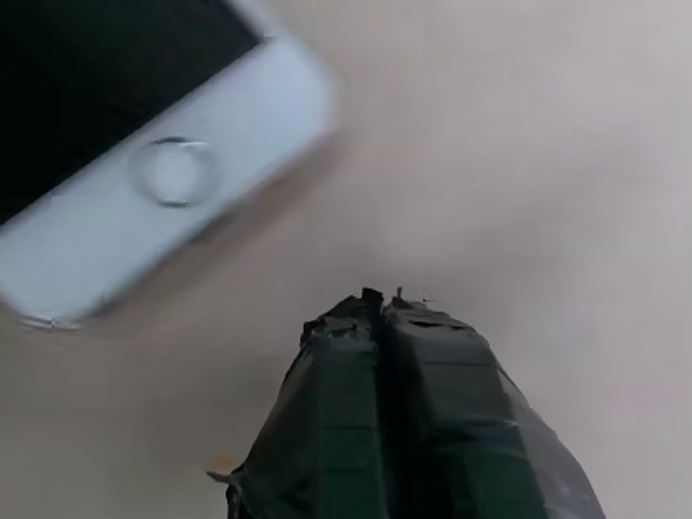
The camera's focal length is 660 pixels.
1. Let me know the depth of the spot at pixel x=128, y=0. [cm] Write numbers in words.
Ten centimetres
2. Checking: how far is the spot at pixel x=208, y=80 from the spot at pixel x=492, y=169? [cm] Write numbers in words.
Five centimetres
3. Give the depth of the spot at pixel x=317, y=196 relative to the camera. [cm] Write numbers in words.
Eleven centimetres
